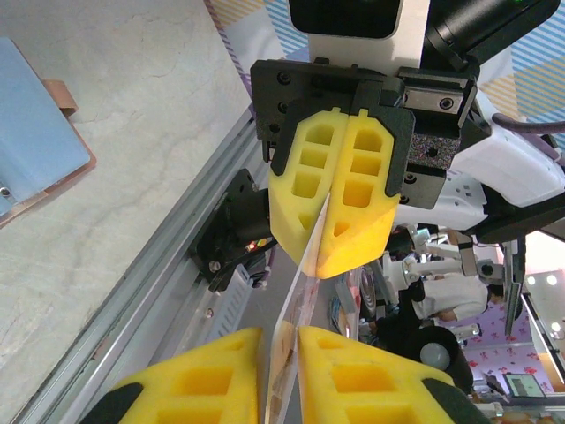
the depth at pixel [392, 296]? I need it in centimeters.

139.4

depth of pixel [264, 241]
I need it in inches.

18.4

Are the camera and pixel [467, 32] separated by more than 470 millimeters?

No

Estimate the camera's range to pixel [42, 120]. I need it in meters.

0.243

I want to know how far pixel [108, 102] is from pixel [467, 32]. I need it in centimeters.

29.8

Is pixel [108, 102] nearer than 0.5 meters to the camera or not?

Yes

